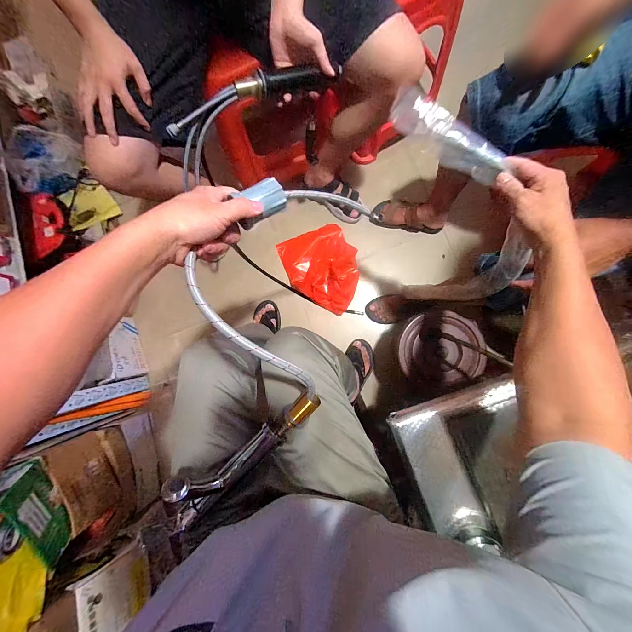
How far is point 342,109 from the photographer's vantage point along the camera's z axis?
709 mm

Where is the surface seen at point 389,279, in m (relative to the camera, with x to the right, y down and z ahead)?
(0.291, -0.145, 1.067)

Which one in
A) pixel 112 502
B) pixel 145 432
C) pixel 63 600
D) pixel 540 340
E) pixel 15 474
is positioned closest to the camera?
pixel 540 340

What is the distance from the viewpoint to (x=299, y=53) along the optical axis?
526mm

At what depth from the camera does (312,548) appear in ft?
0.861

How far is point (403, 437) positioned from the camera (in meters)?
0.547

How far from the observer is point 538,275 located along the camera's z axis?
37.2 centimetres

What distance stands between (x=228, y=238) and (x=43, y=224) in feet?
3.556

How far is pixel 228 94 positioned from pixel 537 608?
2.481 feet

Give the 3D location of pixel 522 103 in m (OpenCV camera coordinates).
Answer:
(0.402, -0.414, 0.524)

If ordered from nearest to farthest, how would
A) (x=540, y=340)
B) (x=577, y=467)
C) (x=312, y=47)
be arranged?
(x=577, y=467)
(x=540, y=340)
(x=312, y=47)

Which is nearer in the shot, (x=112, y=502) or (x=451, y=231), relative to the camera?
(x=112, y=502)

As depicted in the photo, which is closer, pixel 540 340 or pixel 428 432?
pixel 540 340

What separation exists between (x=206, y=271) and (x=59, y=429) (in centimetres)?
66.8

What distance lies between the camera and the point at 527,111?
0.531m

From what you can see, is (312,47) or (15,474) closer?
(312,47)

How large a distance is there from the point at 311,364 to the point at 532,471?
1.078 ft

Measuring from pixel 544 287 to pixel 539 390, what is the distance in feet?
0.447

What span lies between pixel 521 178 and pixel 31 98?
5.797ft

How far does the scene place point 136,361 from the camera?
3.386 feet

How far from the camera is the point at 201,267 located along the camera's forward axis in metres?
1.090

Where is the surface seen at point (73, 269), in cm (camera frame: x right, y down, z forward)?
(-20.6, -3.9, 22.8)

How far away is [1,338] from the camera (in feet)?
0.609
